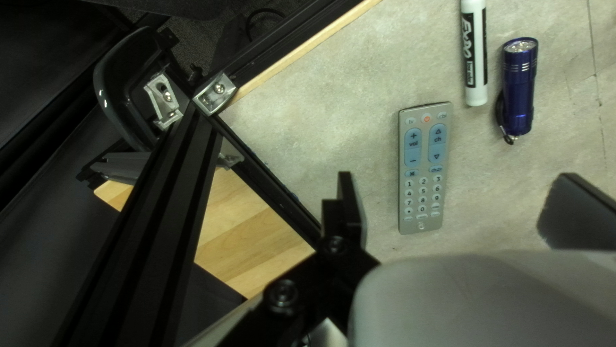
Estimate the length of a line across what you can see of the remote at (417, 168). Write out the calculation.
Real size ≈ 4.8 cm
Opposite edges: (398, 168), (447, 168)
Size in the image = 447 - 398 = 49 px
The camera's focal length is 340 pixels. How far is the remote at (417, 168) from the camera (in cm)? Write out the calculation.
Depth = focal length × real size / size in the image = 340 × 4.8 / 49 = 33.3 cm
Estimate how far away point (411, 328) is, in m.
0.067
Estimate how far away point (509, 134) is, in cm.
32.4
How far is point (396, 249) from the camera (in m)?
0.442
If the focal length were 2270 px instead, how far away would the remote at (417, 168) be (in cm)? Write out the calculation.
Depth = focal length × real size / size in the image = 2270 × 4.8 / 49 = 222.4 cm
